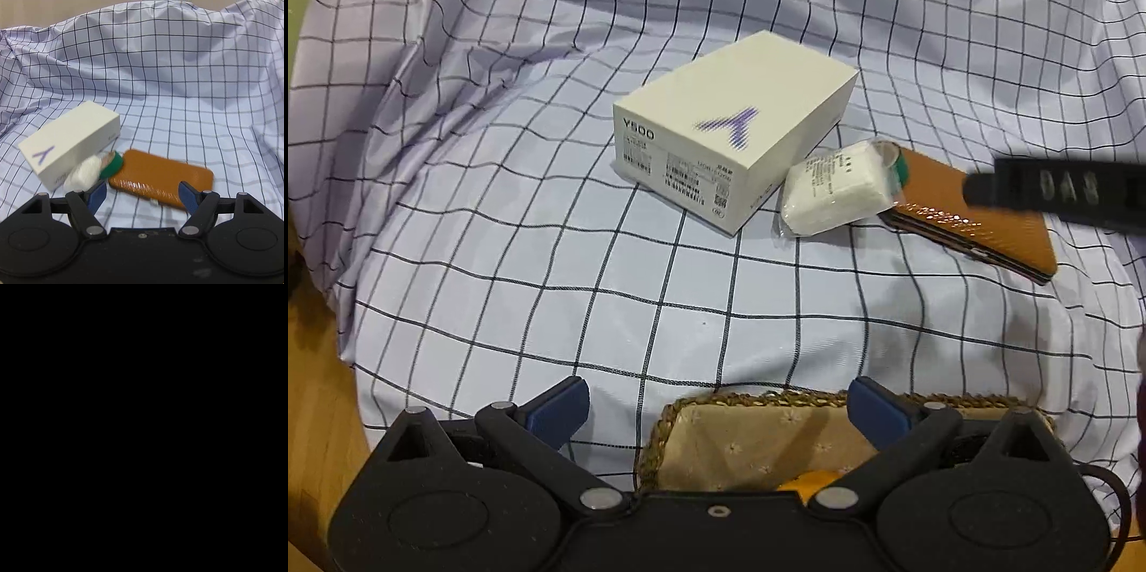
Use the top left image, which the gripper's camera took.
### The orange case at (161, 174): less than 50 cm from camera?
Yes

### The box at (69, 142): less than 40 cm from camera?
Yes

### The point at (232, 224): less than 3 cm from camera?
No

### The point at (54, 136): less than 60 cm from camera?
Yes

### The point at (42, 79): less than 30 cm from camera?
No

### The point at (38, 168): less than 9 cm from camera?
No

